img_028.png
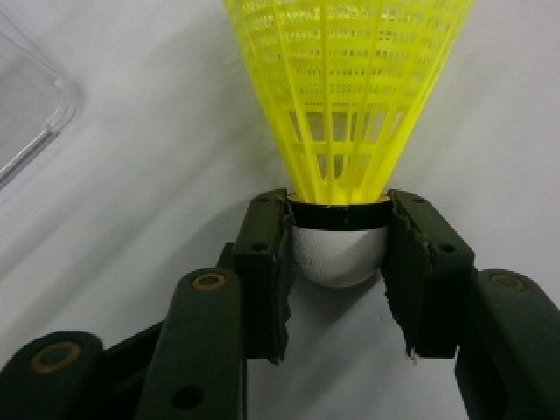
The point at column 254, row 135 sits 11.8 centimetres from the camera.
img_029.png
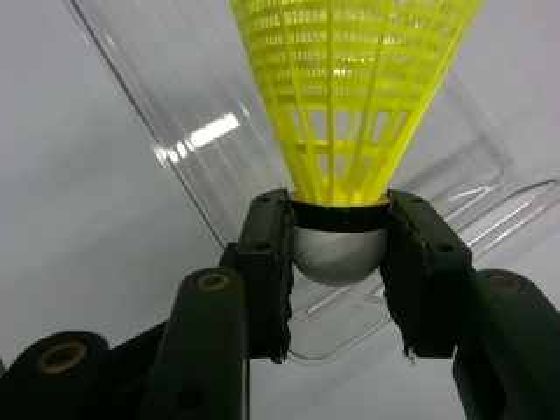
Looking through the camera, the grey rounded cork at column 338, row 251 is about 9.2 centimetres away.
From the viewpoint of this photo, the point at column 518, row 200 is 20.1 centimetres away.
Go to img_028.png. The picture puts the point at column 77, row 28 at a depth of 12.2 centimetres.
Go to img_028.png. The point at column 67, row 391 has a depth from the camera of 5.4 centimetres.
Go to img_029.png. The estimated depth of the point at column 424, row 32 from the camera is 7.5 centimetres.
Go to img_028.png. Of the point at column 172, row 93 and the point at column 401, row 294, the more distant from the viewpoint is the point at column 172, row 93.
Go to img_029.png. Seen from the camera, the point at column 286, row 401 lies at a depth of 18.2 centimetres.
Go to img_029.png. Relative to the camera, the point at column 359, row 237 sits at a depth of 9.2 centimetres.
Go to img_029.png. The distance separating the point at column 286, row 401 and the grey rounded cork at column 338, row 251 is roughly 12.3 centimetres.
